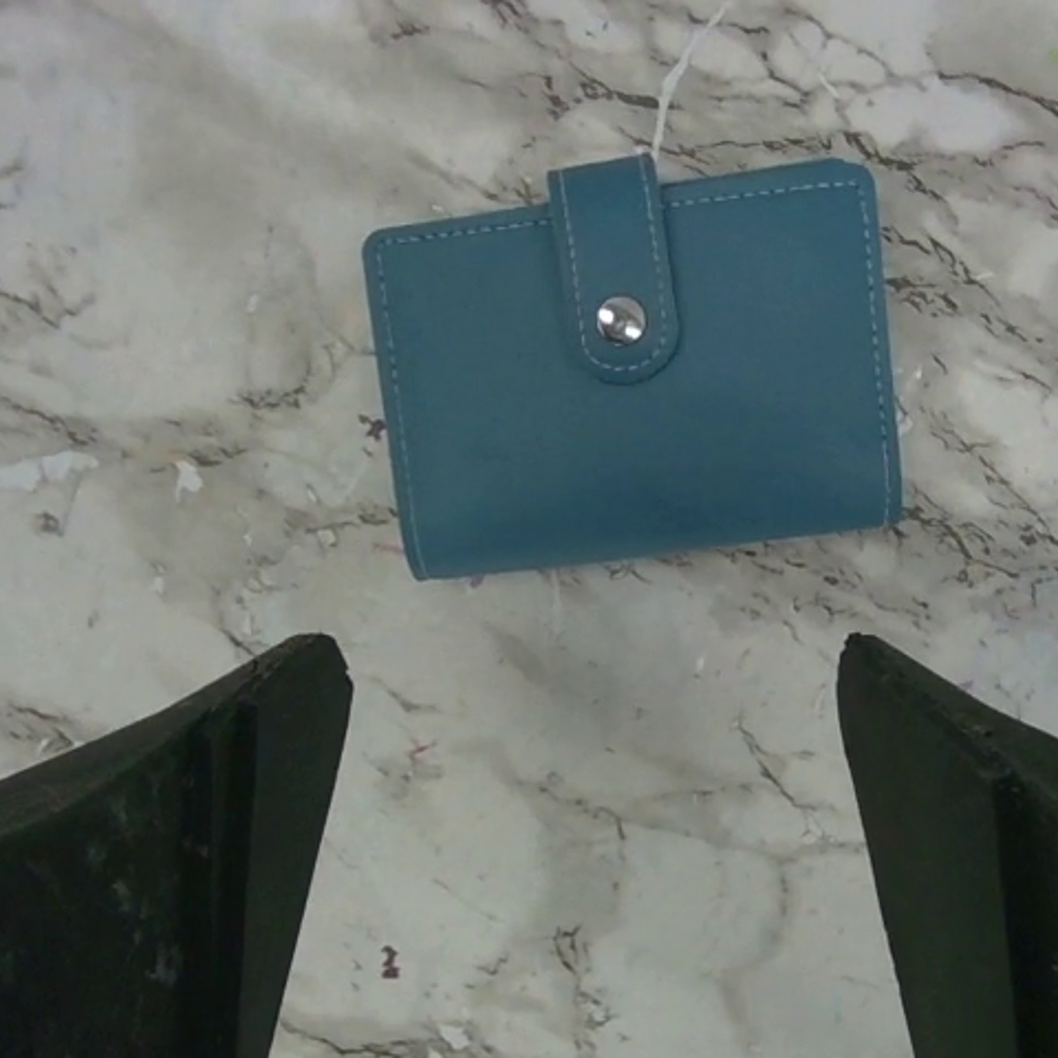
To grasp the card holder at pixel (x=633, y=397), the gripper must open about 10.3 cm.
From where the picture was taken, the card holder at pixel (x=633, y=397) is about 19.4 cm away.
